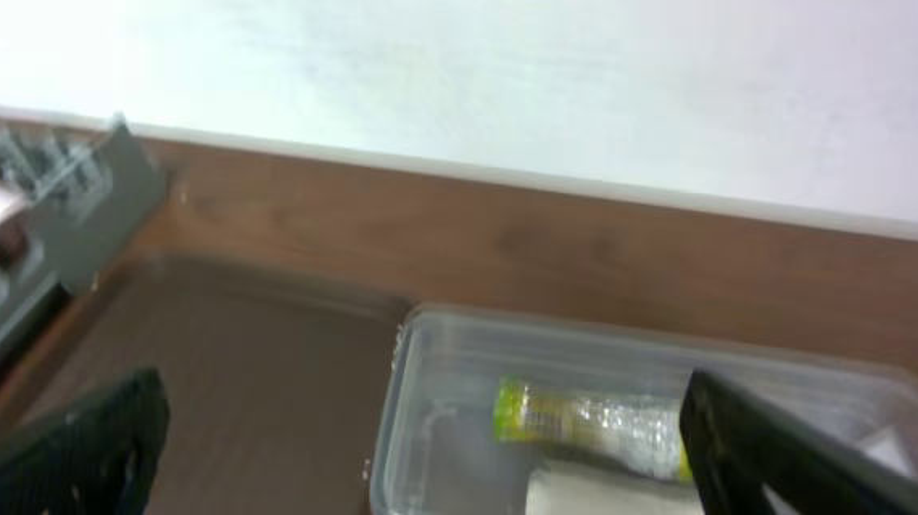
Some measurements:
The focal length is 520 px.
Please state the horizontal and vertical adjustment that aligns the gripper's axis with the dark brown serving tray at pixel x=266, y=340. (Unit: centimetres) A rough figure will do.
left: 13cm, down: 21cm
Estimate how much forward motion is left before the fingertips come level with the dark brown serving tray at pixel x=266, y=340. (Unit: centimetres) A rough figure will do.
approx. 29cm
